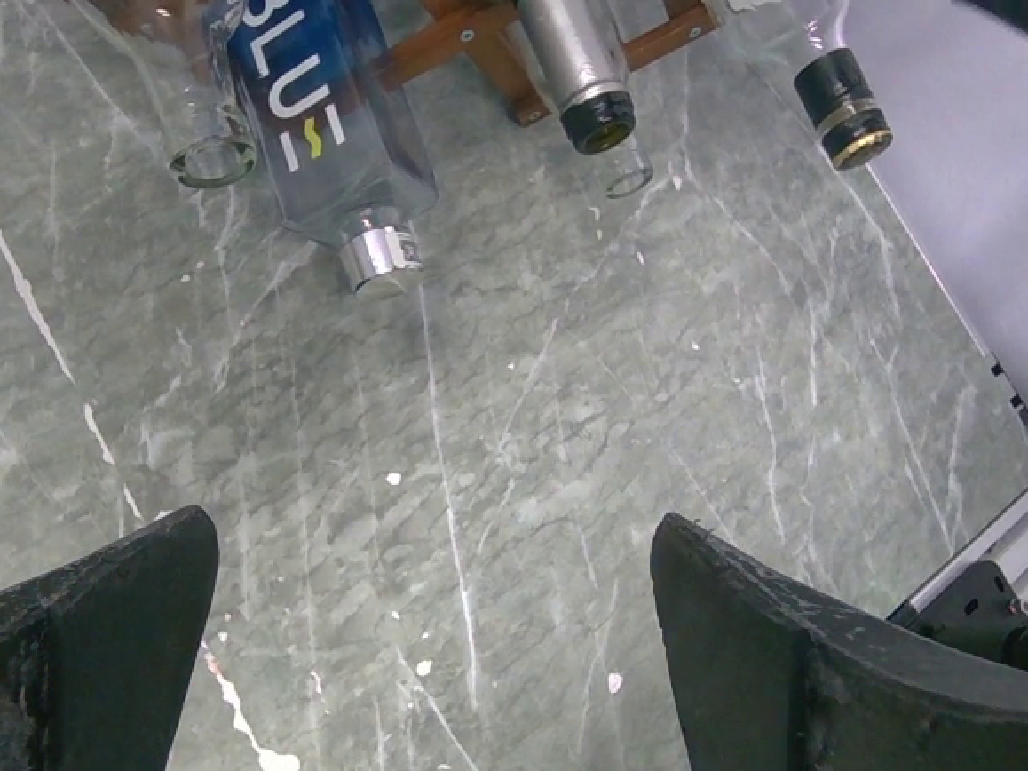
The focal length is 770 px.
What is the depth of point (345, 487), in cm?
38.5
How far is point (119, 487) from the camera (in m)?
0.347
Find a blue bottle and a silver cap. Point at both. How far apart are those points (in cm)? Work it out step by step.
Blue bottle: pixel (336, 128), depth ≈ 32.6 cm
Silver cap: pixel (379, 253), depth ≈ 33.6 cm
Gap across the image ≈ 5.4 cm
Depth gap = 33.6 - 32.6 = 1.0 cm
Distance = √(gap across the image² + depth gap²) = √(5.4² + 1.0²) = 5.5 cm
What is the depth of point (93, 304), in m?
0.365
